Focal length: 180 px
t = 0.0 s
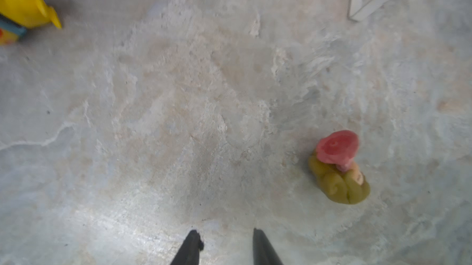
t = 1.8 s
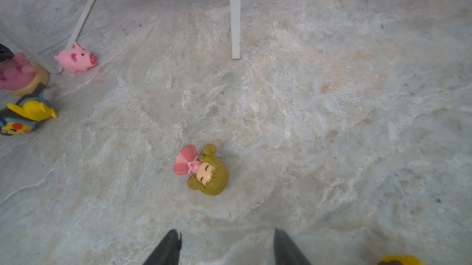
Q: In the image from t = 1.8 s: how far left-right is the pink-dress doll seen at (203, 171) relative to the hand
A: Left: 2.1 cm
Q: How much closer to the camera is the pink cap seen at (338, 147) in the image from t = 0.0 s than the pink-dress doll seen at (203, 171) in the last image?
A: 4.0 cm
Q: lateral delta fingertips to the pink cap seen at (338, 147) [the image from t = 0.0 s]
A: Right: 8.6 cm
